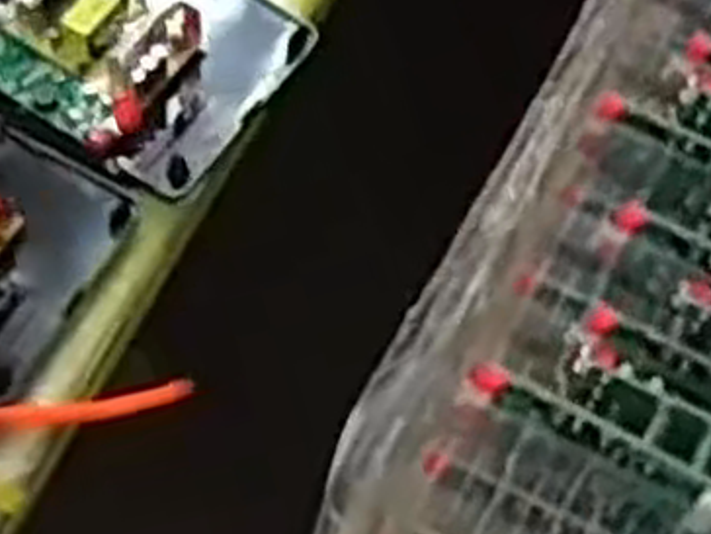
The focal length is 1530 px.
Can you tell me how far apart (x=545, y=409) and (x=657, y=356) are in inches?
1.91

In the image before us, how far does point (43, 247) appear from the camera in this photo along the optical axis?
2.403 feet

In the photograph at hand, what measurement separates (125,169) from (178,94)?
0.177 feet

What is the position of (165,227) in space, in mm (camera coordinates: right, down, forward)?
(-93, -19, 748)

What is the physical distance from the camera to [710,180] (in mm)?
629

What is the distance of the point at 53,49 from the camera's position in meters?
0.764

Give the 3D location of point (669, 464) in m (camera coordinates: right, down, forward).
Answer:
(0.112, 0.071, 0.556)

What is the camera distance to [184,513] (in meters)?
1.010

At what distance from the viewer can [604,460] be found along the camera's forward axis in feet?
1.830

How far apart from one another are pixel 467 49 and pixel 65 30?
35.3cm

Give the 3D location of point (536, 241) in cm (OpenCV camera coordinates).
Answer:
(7.3, -1.0, 62.6)

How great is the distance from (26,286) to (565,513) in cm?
29.2

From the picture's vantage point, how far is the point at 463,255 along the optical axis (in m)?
0.617

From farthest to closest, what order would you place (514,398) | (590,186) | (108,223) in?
(108,223) → (590,186) → (514,398)

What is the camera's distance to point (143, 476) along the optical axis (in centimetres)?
100.2

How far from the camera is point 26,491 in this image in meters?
0.686

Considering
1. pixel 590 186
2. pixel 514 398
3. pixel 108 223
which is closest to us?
pixel 514 398

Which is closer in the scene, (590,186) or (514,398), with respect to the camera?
(514,398)

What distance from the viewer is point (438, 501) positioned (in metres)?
0.575

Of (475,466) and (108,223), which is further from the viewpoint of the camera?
(108,223)

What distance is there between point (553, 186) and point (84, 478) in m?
0.471

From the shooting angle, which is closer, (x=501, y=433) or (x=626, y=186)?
(x=501, y=433)

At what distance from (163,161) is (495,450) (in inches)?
10.55
